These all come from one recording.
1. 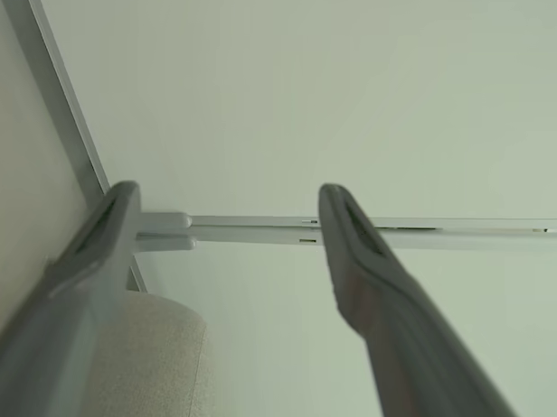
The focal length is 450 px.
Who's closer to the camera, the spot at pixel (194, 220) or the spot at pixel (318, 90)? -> The spot at pixel (318, 90)
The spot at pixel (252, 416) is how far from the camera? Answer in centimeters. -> 142.1 cm
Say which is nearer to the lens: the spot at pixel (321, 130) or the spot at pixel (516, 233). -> The spot at pixel (321, 130)
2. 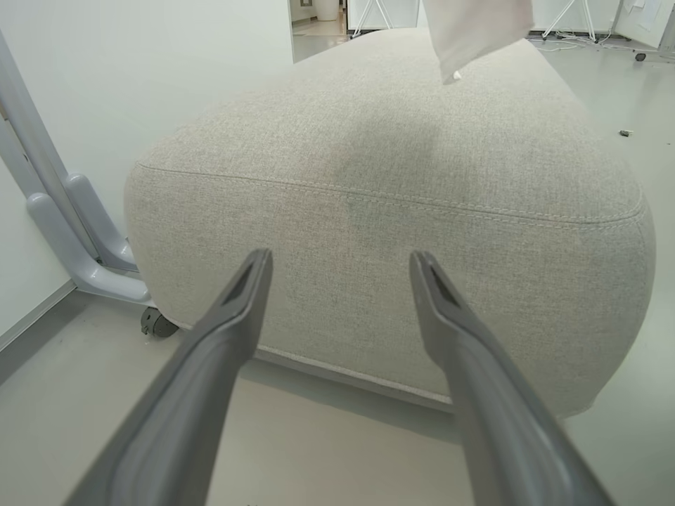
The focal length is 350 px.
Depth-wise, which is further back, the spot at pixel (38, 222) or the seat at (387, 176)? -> The spot at pixel (38, 222)
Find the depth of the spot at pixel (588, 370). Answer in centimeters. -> 29.0 cm
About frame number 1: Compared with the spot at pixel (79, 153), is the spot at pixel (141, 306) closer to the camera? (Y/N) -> Y
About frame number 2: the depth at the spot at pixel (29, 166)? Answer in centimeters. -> 48.1 cm
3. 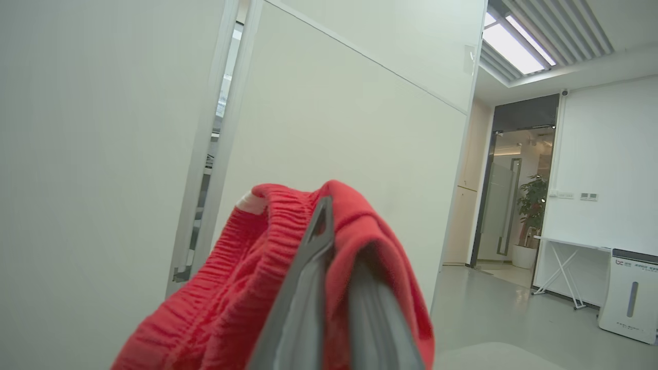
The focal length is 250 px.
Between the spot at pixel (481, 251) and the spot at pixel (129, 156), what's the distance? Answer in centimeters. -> 407.9 cm
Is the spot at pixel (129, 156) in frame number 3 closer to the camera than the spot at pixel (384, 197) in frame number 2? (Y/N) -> N
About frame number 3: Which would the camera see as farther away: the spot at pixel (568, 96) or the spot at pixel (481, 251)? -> The spot at pixel (481, 251)
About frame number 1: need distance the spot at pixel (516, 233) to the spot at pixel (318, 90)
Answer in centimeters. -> 45.3 cm
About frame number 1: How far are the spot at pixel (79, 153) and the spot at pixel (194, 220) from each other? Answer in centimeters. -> 27.4 cm
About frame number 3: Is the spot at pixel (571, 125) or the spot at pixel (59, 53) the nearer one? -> The spot at pixel (59, 53)
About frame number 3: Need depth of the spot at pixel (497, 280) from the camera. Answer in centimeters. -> 298.1 cm
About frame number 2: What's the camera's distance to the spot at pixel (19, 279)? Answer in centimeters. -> 49.2 cm
